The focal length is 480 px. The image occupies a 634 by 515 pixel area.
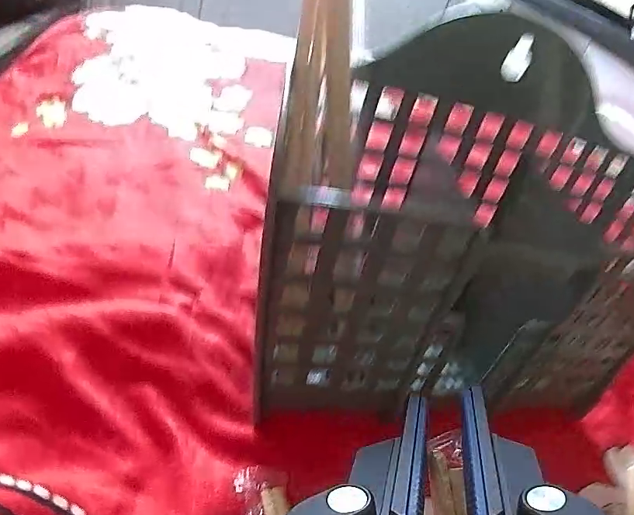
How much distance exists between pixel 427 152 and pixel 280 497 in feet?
0.469

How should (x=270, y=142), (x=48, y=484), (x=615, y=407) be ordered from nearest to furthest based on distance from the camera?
(x=48, y=484) → (x=615, y=407) → (x=270, y=142)

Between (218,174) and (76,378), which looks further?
(218,174)

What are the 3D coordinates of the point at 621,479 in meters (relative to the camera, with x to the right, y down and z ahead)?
(0.142, 0.108, 0.178)

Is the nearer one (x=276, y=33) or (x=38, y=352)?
(x=38, y=352)

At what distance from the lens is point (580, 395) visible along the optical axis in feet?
0.677

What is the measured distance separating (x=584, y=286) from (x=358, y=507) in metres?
0.122

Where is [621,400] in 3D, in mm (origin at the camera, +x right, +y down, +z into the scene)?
(166, 79, 218)

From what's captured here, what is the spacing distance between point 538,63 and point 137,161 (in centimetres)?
25.0

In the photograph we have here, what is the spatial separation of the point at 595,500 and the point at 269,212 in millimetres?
187

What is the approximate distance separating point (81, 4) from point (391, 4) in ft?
3.407

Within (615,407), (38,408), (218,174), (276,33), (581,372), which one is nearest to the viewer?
(38,408)

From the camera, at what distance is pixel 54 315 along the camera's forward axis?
0.639 feet

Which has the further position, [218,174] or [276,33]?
[276,33]

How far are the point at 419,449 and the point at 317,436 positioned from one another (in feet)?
0.331

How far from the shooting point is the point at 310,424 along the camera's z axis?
18.8cm

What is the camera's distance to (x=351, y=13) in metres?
0.156

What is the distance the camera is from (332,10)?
0.155m

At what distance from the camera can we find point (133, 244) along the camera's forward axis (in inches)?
9.41

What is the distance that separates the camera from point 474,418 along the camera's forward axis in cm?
9.6

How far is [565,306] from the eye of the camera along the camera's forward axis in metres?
0.159

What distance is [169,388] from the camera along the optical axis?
7.34 inches

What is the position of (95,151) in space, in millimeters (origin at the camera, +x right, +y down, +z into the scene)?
(-159, -75, 307)
